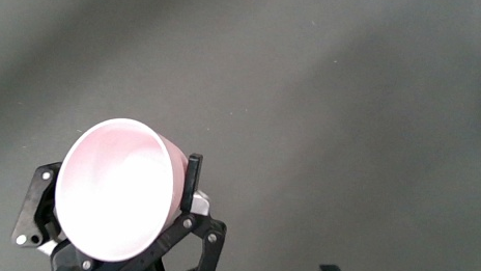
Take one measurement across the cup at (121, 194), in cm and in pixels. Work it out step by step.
Actual size ≈ 7.7 cm
Opposite edges: (66, 156), (168, 226)
Size in pixels = √((168 - 66)² + (226 - 156)²) = 124 px
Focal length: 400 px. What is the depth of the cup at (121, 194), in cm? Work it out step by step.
Distance from the camera = focal length · actual size / size in pixels = 400 · 7.7 / 124 = 24.8 cm
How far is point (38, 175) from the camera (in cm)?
26.7
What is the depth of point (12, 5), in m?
0.609
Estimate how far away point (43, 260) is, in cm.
70.1
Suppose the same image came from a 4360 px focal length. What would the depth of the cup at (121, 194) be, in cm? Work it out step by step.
Distance from the camera = focal length · actual size / size in pixels = 4360 · 7.7 / 124 = 270.7 cm
